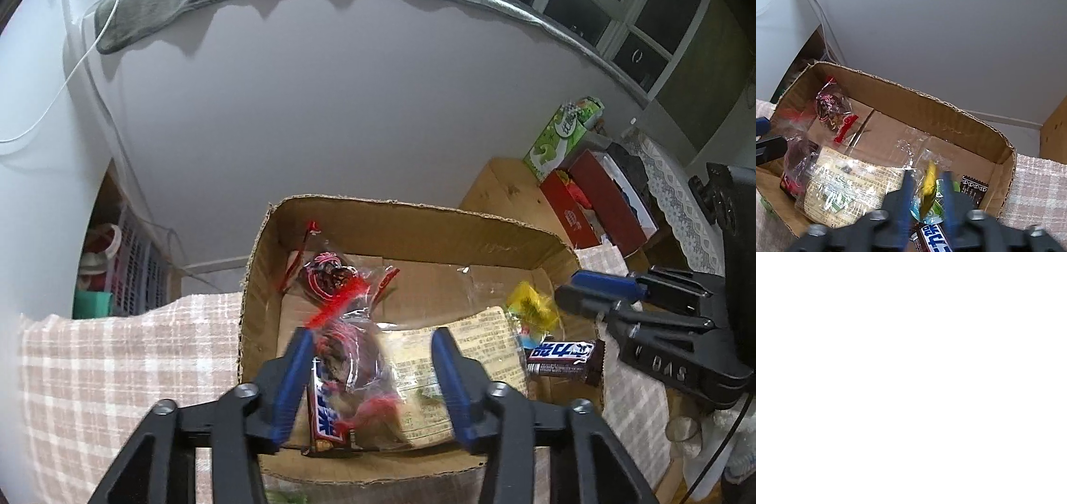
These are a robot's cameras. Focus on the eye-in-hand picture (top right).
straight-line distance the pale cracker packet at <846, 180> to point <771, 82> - 52.5 cm.
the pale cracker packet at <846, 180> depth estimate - 18.1 cm.
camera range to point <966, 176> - 19.0 cm.
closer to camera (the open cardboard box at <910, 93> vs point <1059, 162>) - The open cardboard box at <910, 93>.
